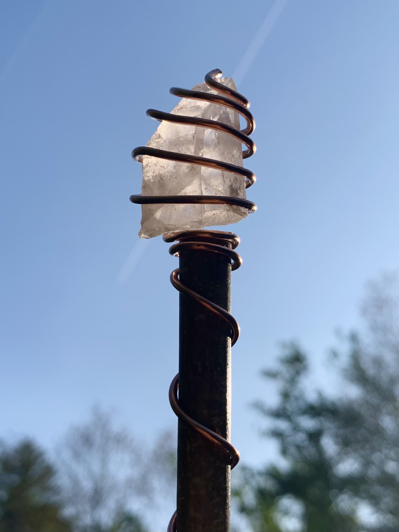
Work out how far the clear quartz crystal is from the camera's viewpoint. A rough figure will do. The clear quartz crystal sits 9 inches from the camera.
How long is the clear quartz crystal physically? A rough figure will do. The longest measurement of the clear quartz crystal is around 2 inches.
